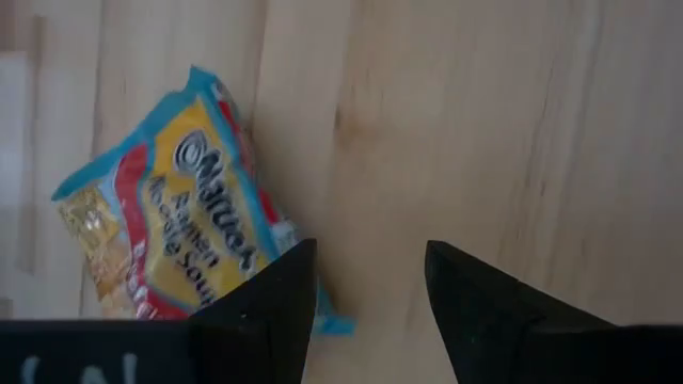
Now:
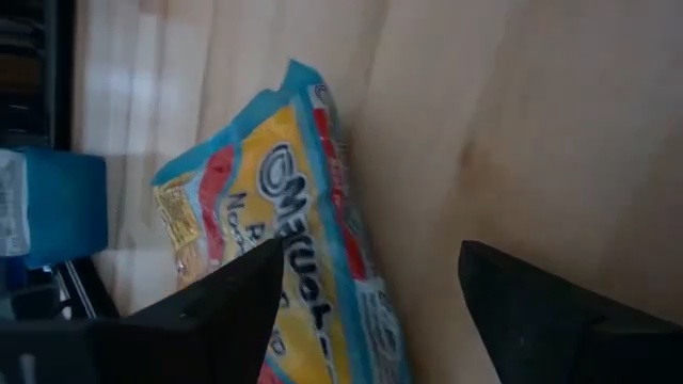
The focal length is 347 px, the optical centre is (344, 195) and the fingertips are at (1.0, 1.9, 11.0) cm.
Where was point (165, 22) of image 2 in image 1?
[38, 67]
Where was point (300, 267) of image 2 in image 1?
[224, 222]
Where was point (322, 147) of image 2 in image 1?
[230, 127]
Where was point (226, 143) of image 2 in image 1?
[136, 144]
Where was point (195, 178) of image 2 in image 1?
[108, 179]
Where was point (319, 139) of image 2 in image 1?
[226, 121]
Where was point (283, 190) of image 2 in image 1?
[200, 165]
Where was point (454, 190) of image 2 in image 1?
[336, 150]
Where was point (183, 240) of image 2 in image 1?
[98, 243]
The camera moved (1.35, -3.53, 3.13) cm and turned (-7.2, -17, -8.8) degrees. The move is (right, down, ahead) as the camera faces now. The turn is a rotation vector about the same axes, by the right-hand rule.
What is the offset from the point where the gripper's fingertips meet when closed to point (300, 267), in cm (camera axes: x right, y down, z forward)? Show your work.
Match in image 1: (224, 222)
Lens distortion: small
Without the rotation = (224, 222) rotated by (7.2, 17, 8.8) degrees = (332, 168)
Shift in y = 168 - 267 = -99 px
Pixels from centre = 168 - 195 = -27 px
Depth = (focal length · move down - pixels from centre · move ahead) / shift = (347 · (-3.53) - (-27) · 3.13) / (-99) = (-1224.91 - (-84.51)) / (-99) = -1140.4 / (-99) = 11.5 cm
Right of the camera = (x - centre x) · depth / focal length = (300 - 344) · 11.5 / 347 = -1.5 cm
Down from the camera = (y - centre y) · depth / focal length = (267 - 195) · 11.5 / 347 = 2.4 cm
Offset = (right, down, depth) - fingertips = (-1.5, 2.4, 11.5) - (1.0, 1.9, 11.0) = (-2.5, 0.5, 0.5) cm
Between the fingers? maybe
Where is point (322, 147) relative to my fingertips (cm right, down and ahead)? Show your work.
Match in image 1: (230, 127)
Lens distortion: small
Without the rotation = (230, 127) rotated by (7.2, 17, 8.8) degrees = (349, 76)
Shift in y = 76 - 147 = -71 px
Pixels from centre = 76 - 195 = -119 px
Depth = (focal length · move down - pixels from centre · move ahead) / shift = (347 · (-3.53) - (-119) · 3.13) / (-71) = (-1224.91 - (-372.47)) / (-71) = -852.44 / (-71) = 12.0 cm
Right of the camera = (x - centre x) · depth / focal length = (322 - 344) · 12.0 / 347 = -0.8 cm
Down from the camera = (y - centre y) · depth / focal length = (147 - 195) · 12.0 / 347 = -1.7 cm
Offset = (right, down, depth) - fingertips = (-0.8, -1.7, 12.0) - (1.0, 1.9, 11.0) = (-1.8, -3.6, 1.0) cm
Between the fingers? no
